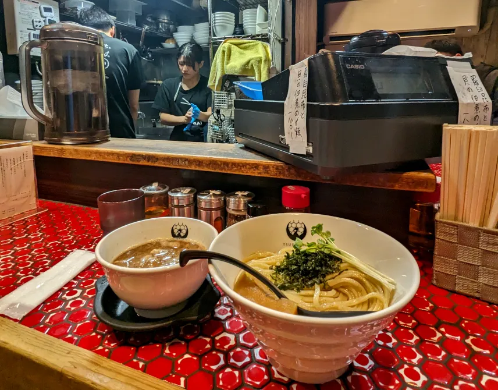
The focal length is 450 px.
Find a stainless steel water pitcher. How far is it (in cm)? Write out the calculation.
Pixel: (68, 84)
Edge pixels: (59, 23), (77, 143)
Size in pixels = sqrt((77 - 59)**2 + (143 - 23)**2) = 121 px
True size ~ 24.5 cm
Distance from the camera = focal length * true size / size in pixels = 450 * 24.5 / 121 = 91.1 cm
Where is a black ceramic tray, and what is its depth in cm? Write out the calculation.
Pixel: (141, 323)
Edge pixels: (95, 311), (214, 305)
Size in pixels = sqrt((214 - 95)**2 + (311 - 305)**2) = 119 px
True size ~ 14.1 cm
Distance from the camera = focal length * true size / size in pixels = 450 * 14.1 / 119 = 53.3 cm
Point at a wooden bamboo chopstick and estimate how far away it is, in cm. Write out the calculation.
Pixel: (470, 174)
Edge pixels: (466, 222), (474, 129)
Size in pixels = sqrt((474 - 466)**2 + (222 - 129)**2) = 93 px
True size ~ 11.3 cm
Distance from the camera = focal length * true size / size in pixels = 450 * 11.3 / 93 = 54.7 cm
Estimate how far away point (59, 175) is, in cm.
94.6
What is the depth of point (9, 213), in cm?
82.5
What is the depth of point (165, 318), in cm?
51.0
